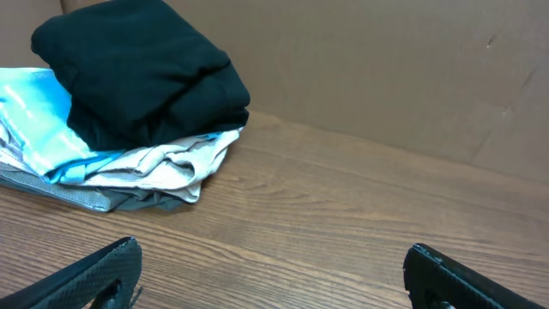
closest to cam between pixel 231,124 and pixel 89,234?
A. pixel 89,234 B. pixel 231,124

A

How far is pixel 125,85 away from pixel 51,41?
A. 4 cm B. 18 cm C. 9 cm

C

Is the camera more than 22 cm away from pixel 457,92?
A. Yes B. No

A

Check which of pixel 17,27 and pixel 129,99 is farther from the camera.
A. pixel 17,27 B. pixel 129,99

A

